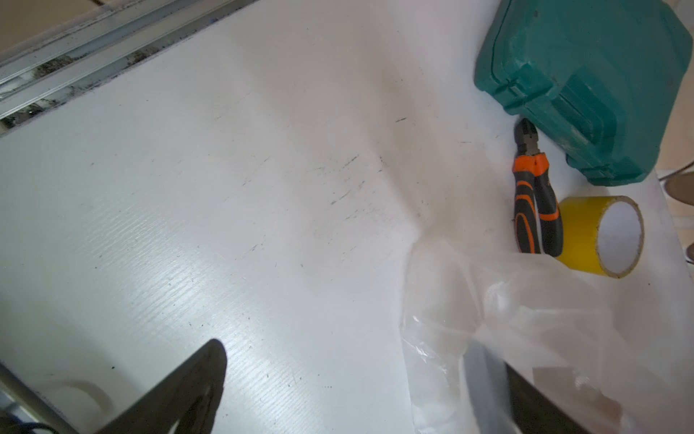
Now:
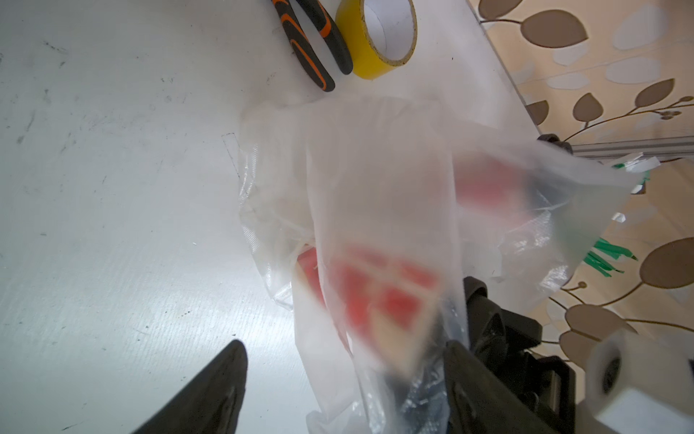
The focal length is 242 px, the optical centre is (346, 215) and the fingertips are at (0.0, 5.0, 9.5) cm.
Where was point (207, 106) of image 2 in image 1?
[437, 231]
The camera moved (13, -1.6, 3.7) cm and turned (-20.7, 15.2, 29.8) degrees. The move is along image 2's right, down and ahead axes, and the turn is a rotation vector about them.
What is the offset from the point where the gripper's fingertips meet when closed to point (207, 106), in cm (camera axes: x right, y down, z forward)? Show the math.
Same point in image 1: (437, 231)
Lens distortion: small
Corrected for the turn = (437, 231) rotated by (20.7, -15.2, -29.8) degrees = (348, 114)
Parallax in x = 348 - 207 = 141 px
Pixels from centre = 348 - 346 = 2 px
Depth = (focal length * move right - pixels from centre * move ahead) / parallax = (242 * 13 - 2 * 3.7) / 141 = (3146 - 7.4) / 141 = 3138.6 / 141 = 22.3 cm
Right of the camera ≈ -12.9 cm
Down from the camera ≈ -9.4 cm
From the fingertips = (right, down, depth) - fingertips = (-12.9, -9.4, 22.3) - (0.0, 5.0, 9.5) = (-12.9, -14.4, 12.8) cm
Between the fingers? no
